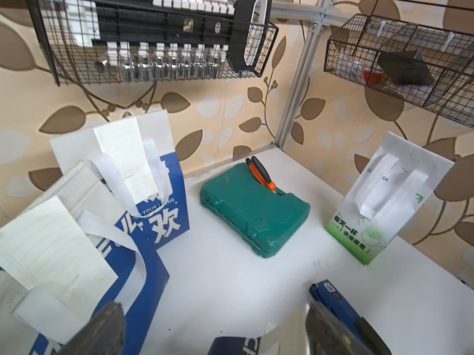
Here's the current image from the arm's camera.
Query: The blue-and-white bag at (147, 289): how far in front of the fingers, along the direction the hand points (cm)? Round it. Say it as you would aloud.
Result: eighteen centimetres
Query: how far sideways is the blue-and-white bag at (147, 289) from the tool tip
In cm, please. Round it. Say it as you would aloud.
Result: ten centimetres to the left
